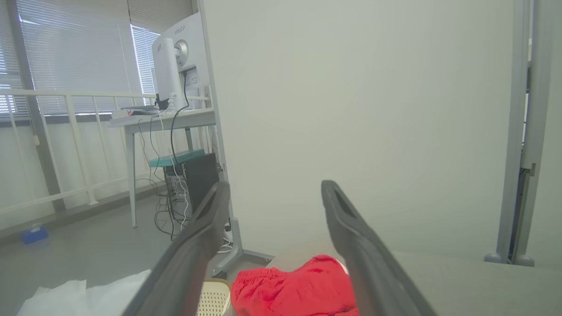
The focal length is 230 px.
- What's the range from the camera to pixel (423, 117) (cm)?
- Approx. 65.5 centimeters.
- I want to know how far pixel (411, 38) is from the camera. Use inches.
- Approx. 24.8 inches.
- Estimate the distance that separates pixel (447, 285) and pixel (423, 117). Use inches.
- Approx. 17.6 inches.
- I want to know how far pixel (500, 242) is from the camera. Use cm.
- Approx. 62.9 centimeters.
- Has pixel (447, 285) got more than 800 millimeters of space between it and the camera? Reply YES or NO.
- NO.
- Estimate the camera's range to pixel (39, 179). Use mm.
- Approx. 1639 millimeters.
